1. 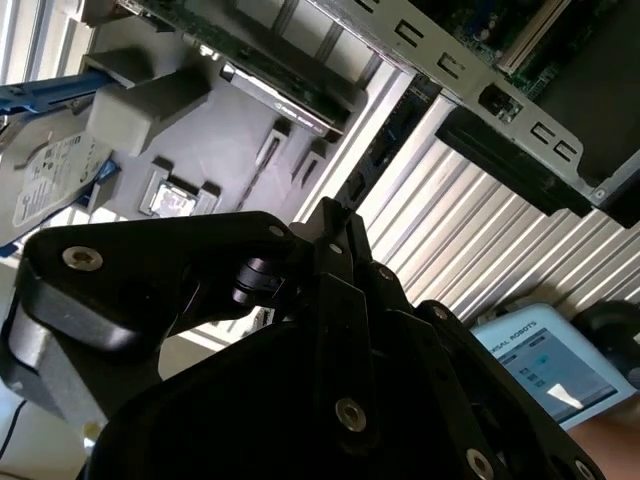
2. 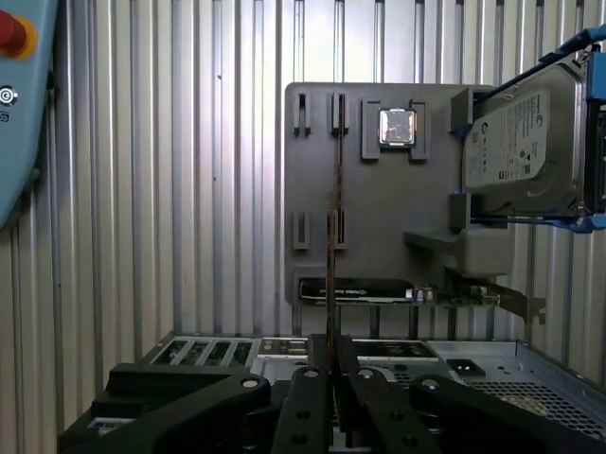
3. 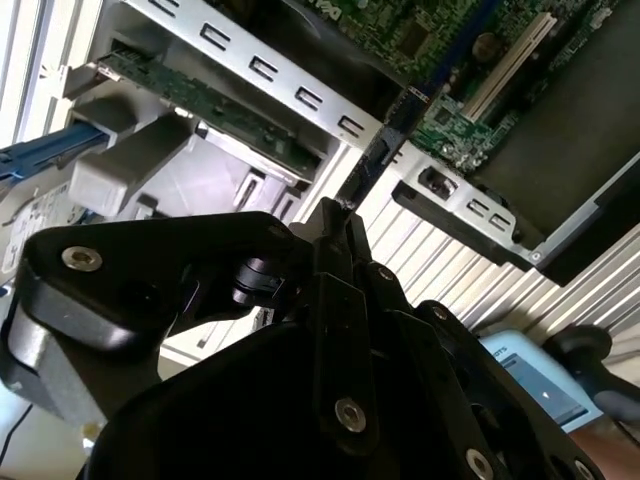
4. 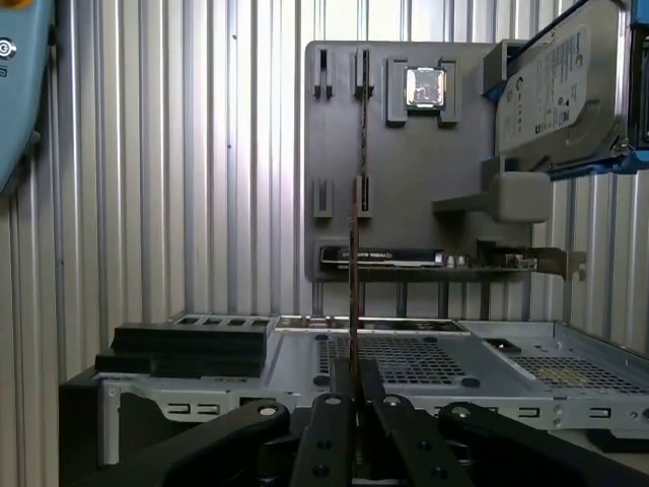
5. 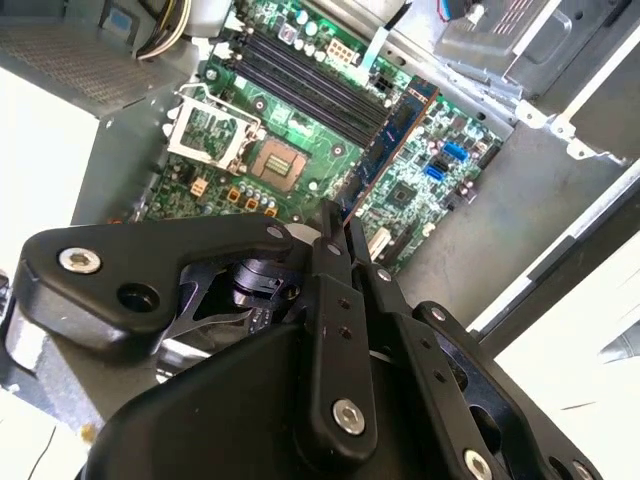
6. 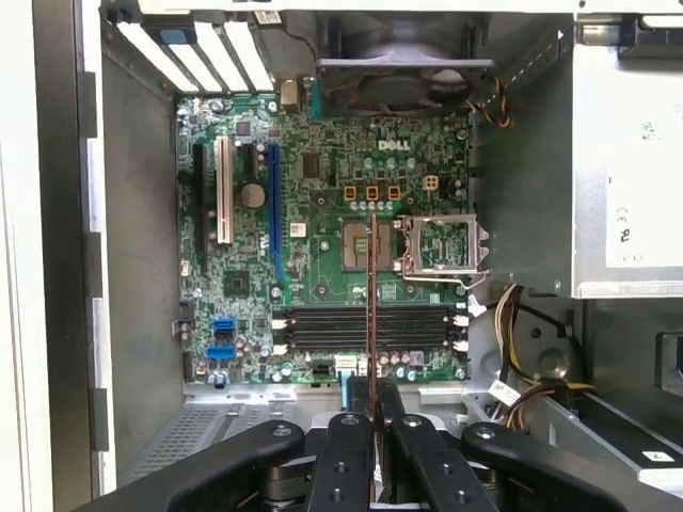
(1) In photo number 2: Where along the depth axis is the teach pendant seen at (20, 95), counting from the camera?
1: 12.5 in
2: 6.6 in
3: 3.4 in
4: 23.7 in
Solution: 1
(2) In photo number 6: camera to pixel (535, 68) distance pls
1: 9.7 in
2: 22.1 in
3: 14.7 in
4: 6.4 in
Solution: 1
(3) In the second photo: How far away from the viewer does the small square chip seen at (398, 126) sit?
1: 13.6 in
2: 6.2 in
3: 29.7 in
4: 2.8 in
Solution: 1
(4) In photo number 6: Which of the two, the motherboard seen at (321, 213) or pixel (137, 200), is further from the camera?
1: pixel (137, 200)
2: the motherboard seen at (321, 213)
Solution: 2
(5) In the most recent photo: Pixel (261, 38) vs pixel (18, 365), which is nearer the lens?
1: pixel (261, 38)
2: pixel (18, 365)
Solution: 1
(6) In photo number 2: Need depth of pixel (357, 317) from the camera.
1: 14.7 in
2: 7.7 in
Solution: 1
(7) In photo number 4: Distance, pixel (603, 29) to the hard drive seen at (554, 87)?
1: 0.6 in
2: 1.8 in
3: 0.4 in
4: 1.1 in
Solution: 2
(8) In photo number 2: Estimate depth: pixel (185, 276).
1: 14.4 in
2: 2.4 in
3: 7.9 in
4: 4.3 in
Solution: 1
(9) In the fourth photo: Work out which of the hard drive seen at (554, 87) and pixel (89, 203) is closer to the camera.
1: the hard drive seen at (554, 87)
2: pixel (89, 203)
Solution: 1
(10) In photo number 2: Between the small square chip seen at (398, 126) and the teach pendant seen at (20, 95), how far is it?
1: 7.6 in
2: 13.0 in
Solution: 2
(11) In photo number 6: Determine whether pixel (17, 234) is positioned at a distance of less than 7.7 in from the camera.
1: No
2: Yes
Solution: 1
